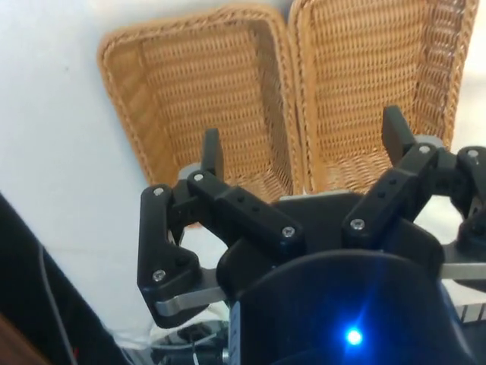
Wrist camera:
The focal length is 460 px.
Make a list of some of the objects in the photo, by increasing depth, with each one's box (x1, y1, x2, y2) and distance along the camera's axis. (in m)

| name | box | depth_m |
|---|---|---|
| brown wicker basket | [98, 5, 303, 202] | 0.551 |
| brown wicker basket | [289, 0, 478, 193] | 0.553 |

